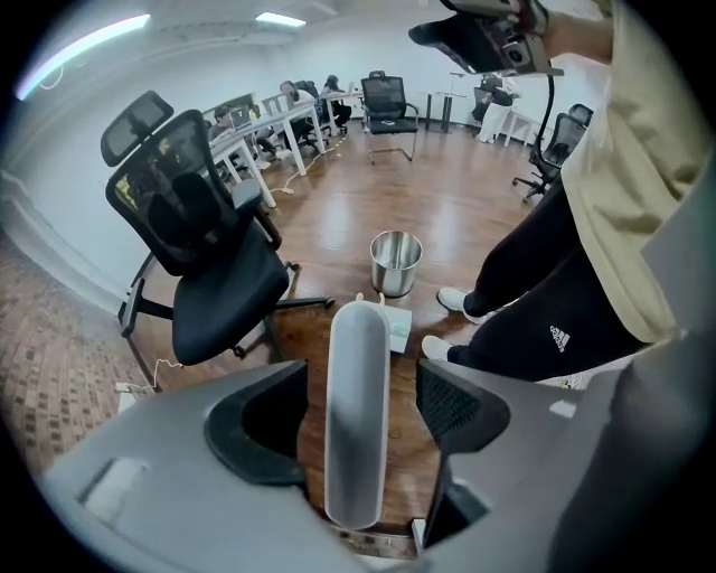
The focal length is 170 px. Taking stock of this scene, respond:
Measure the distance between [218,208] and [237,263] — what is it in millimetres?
274

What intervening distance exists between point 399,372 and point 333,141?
3362 millimetres

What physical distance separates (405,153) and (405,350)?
2293 millimetres

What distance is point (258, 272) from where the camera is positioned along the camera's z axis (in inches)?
18.78

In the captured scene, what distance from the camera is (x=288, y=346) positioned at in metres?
0.850

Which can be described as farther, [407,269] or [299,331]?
[299,331]

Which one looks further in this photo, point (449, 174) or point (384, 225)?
point (449, 174)

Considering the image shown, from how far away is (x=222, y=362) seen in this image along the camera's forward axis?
0.821 meters

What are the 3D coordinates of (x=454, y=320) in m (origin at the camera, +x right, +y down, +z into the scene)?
(0.509, 0.218, 0.846)

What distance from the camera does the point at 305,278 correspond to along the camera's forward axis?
1.067 metres

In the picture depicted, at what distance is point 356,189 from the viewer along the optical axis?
1515 mm

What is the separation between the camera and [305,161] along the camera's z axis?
2.048m

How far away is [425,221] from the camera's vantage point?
48.13 inches

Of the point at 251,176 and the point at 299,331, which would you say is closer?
the point at 299,331

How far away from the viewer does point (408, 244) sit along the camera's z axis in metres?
0.837

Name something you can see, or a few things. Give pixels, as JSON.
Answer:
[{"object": "small white logo", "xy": [555, 337]}]

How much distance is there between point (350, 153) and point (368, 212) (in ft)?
4.554

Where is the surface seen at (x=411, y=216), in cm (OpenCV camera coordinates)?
(39.0, -50.8, 126.0)
